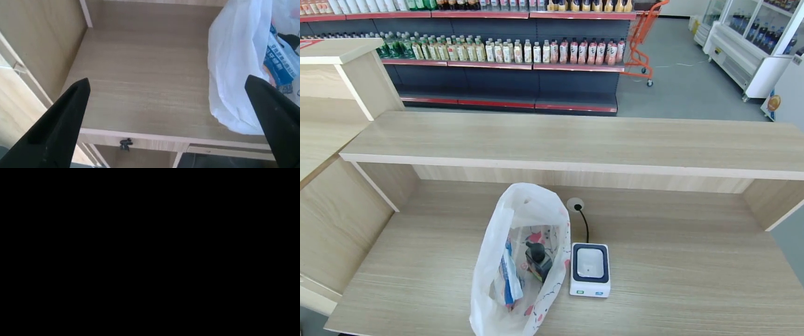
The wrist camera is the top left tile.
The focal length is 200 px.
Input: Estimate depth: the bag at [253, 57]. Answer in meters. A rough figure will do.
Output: It's roughly 0.34 meters from the lens.
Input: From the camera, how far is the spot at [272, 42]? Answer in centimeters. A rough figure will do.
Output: Its depth is about 37 centimeters.
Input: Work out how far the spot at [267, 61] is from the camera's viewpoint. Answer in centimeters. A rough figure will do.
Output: Approximately 38 centimeters.
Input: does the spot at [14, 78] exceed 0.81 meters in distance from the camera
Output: Nope.
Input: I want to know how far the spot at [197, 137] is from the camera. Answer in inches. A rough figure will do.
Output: Close to 16 inches.
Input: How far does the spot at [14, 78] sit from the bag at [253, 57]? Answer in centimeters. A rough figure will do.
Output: I get 45 centimeters.
